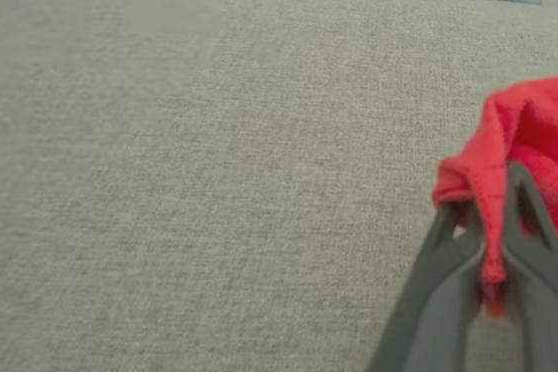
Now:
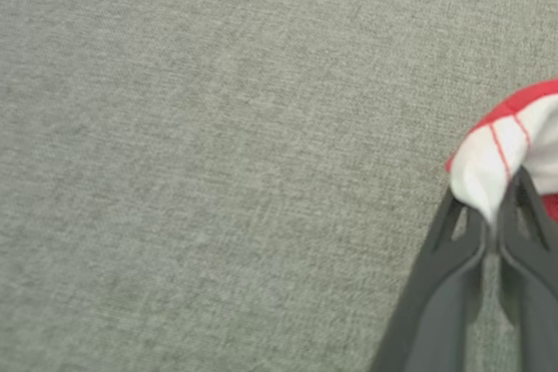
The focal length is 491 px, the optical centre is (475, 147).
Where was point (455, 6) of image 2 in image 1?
[144, 226]
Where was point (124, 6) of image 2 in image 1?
out of view
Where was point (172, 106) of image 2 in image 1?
out of view
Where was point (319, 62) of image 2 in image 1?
out of view
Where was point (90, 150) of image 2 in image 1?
out of view
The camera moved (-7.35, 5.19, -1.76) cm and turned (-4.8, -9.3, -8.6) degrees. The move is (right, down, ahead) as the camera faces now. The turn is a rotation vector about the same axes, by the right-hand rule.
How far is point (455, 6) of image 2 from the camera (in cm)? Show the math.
Same point in image 1: (144, 226)
Lens distortion: too large to triangulate
Depth ≈ 18.8 cm
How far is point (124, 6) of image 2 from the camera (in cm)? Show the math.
Same point in image 1: out of view, so can't triangulate
Depth ≈ 16.8 cm
